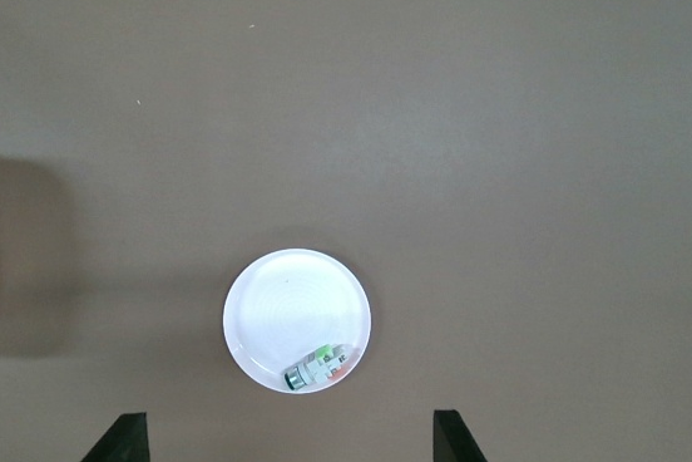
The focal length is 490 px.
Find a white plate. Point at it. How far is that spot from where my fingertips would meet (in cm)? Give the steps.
Where the fingertips would meet: pixel (290, 421), depth ≈ 16.4 cm
White plate: pixel (296, 301), depth ≈ 61.5 cm
Forward = object depth − fingertip depth = 61.5 − 16.4 = 45.1 cm
Right of the fingertips ≈ -2.2 cm
Down from the fingertips ≈ 1.3 cm
Distance = √(forward² + right² + down²) = √(45.1² + (-2.2)² + 1.3²) = 45.2 cm
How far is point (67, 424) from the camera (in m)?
0.64
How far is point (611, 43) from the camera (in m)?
0.58
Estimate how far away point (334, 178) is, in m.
0.60
